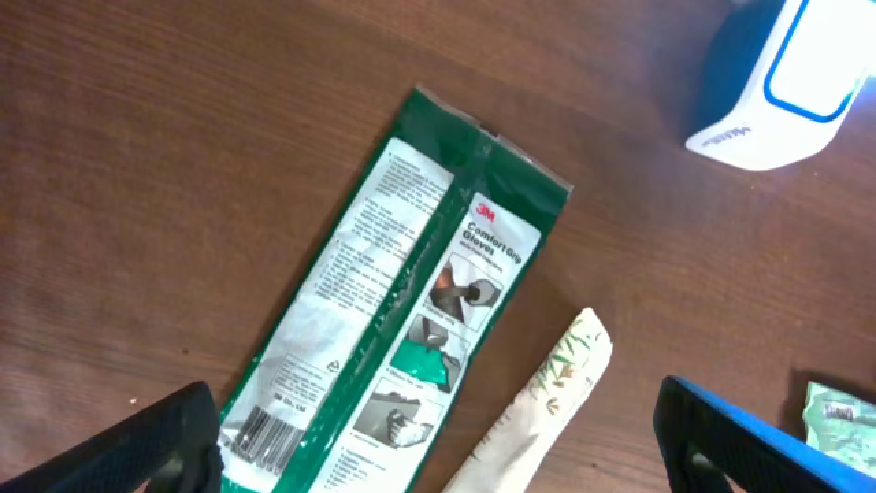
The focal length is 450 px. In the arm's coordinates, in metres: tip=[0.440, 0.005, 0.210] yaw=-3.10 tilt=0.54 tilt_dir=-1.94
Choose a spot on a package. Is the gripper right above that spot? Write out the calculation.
Package: at (412, 289)
Where the gripper would land: (365, 308)
Gap right in the picture ≈ 0.031 m
Gap up in the picture ≈ 0.013 m
Picture right, in the arm's axes = (cos(yaw), sin(yaw)) = (cos(-3.10), sin(-3.10)) = (-0.999, -0.042)
Picture up, in the arm's axes = (-sin(yaw), cos(yaw)) = (0.042, -0.999)
Move = gap right × picture right + gap up × picture up = 0.031 × (-0.999, -0.042) + 0.013 × (0.042, -0.999) = (-0.030, -0.014) m
New position = tip + move = (0.440, 0.005) + (-0.030, -0.014) = (0.410, -0.009) m
Length of the move = √((-0.030)² + (-0.014)²) = 0.033 m
Lined up (within 0.02 m)? 0.033 ≥ 0.02, so no
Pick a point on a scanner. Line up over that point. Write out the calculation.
Scanner: at (787, 74)
Where the gripper would land: (365, 308)
Gap right in the picture ≈ 0.283 m
Gap up in the picture ≈ 0.163 m
Picture right, in the arm's axes = (cos(yaw), sin(yaw)) = (cos(-3.10), sin(-3.10)) = (-0.999, -0.042)
Picture up, in the arm's axes = (-sin(yaw), cos(yaw)) = (0.042, -0.999)
Move = gap right × picture right + gap up × picture up = 0.283 × (-0.999, -0.042) + 0.163 × (0.042, -0.999) = (-0.276, -0.175) m
New position = tip + move = (0.440, 0.005) + (-0.276, -0.175) = (0.164, -0.170) m
Length of the move = √((-0.276)² + (-0.175)²) = 0.327 m
Lined up to begin with (within 0.02 m)? 0.327 ≥ 0.02, so no
